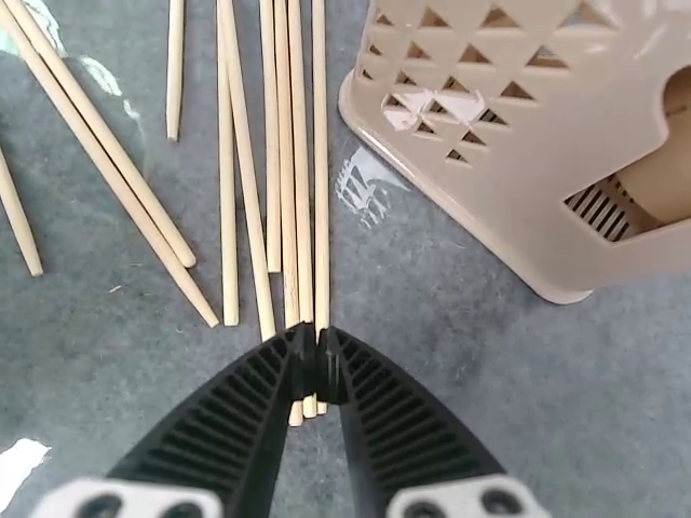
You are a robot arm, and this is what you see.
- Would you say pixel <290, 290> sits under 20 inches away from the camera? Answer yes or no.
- yes
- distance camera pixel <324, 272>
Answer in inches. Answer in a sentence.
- It's about 8.0 inches away.
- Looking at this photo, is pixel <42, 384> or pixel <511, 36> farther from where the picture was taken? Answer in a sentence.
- My answer is pixel <42, 384>.
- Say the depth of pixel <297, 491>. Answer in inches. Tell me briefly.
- 7.4 inches, roughly.
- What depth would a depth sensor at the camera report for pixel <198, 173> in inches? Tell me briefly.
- Around 8.1 inches.
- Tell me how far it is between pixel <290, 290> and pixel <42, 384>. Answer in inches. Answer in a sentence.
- I get 3.8 inches.
